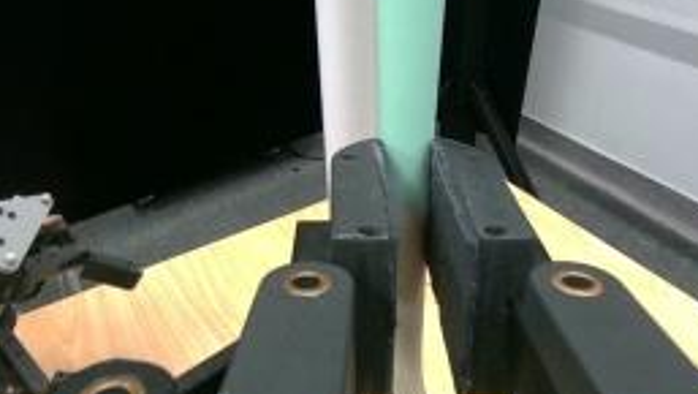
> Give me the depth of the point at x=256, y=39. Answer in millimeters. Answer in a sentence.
Relative to the camera, the point at x=256, y=39 sits at a depth of 1564 millimeters.
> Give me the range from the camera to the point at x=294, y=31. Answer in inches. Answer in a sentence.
The point at x=294, y=31 has a depth from the camera of 63.7 inches.
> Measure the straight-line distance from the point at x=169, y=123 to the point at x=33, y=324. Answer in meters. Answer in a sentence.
Going straight from the point at x=169, y=123 to the point at x=33, y=324 covers 1.081 meters.
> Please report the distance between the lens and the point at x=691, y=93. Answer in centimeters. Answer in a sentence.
Along the camera's viewing axis, the point at x=691, y=93 is 141.0 centimeters out.
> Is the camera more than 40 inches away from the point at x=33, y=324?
No
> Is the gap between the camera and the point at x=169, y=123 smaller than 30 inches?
No
